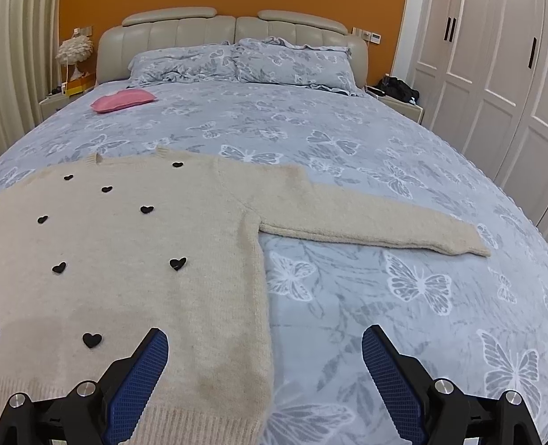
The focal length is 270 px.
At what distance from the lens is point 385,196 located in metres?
0.503

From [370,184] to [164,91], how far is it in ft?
3.388

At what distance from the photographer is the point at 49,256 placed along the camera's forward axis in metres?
0.274

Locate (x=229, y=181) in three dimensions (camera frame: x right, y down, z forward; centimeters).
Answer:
(-7.5, -7.0, 46.0)

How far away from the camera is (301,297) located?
291 millimetres

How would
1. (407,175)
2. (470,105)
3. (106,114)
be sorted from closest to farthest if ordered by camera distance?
(407,175), (106,114), (470,105)

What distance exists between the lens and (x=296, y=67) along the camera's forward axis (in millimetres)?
1333

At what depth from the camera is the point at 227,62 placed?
1.302 metres

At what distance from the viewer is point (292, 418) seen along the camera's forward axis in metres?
0.186

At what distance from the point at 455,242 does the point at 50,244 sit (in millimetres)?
646

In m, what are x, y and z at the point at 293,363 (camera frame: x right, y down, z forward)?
(0.019, 0.128, 0.229)

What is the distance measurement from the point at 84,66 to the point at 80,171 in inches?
74.62

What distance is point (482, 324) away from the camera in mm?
279

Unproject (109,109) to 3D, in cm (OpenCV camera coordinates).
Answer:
(-58.8, -43.5, 81.7)

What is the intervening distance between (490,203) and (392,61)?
199.3 centimetres

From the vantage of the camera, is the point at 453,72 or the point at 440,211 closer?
the point at 440,211

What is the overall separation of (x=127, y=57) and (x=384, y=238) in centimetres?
184.1

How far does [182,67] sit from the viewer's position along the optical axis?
125.9cm

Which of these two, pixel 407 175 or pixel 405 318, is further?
pixel 407 175

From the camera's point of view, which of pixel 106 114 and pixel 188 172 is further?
pixel 106 114

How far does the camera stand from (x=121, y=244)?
310mm

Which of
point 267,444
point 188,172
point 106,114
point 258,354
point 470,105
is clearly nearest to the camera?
point 267,444

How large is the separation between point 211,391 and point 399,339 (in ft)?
0.661
